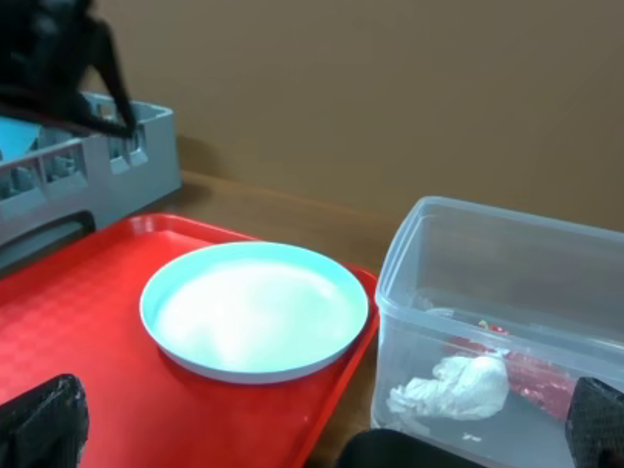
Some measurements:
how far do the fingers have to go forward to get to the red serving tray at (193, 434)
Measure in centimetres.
The approach depth from the fingertips to the red serving tray at (193, 434) is about 15.0 cm.

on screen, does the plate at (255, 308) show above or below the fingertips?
In the picture, the plate at (255, 308) is above the fingertips.

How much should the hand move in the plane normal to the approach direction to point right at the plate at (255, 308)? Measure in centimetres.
The sideways and vertical offset from the gripper's axis to the plate at (255, 308) is 6.3 cm to the left and 17.6 cm down.

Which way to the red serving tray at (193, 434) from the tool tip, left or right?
With the gripper as reference, the red serving tray at (193, 434) sits to the left.

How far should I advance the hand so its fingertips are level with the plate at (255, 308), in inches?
The forward distance from the fingertips along the approach axis to the plate at (255, 308) is 11.1 in.

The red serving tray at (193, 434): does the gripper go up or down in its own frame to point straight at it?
In the gripper's frame, the vertical direction toward the red serving tray at (193, 434) is down.

